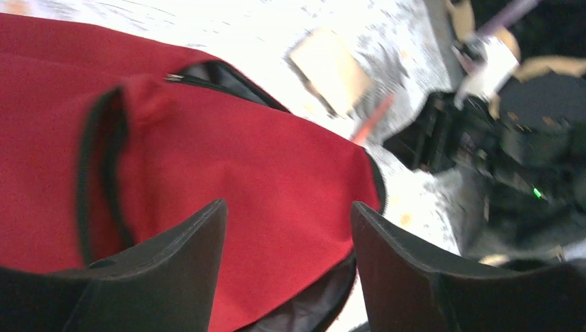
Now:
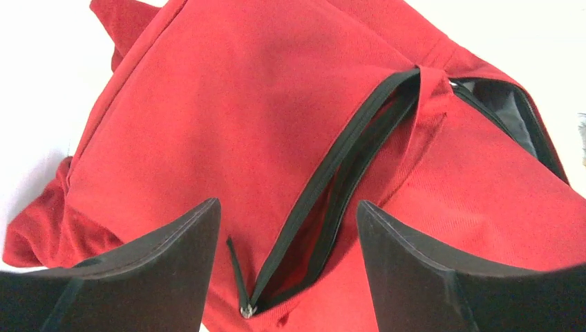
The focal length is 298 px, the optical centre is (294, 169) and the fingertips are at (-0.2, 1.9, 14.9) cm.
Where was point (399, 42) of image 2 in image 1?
[117, 62]
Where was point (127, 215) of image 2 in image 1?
out of view
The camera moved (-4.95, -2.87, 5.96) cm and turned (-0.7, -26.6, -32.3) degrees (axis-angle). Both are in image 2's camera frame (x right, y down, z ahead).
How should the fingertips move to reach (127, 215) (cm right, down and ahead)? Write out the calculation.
In image 1: out of view, so can't triangulate
Estimated depth: about 20.1 cm
Right of the camera = (x - centre x) * depth / focal length = (127 - 294) * 20.1 / 298 = -11.3 cm
Down from the camera = (y - centre y) * depth / focal length = (215 - 169) * 20.1 / 298 = 3.1 cm
From the fingertips = (right, down, depth) - fingertips = (-11.3, 3.1, 20.1) - (-0.2, 1.9, 14.9) = (-11.1, 1.2, 5.2) cm
Would closing now pinch that exact spot? no
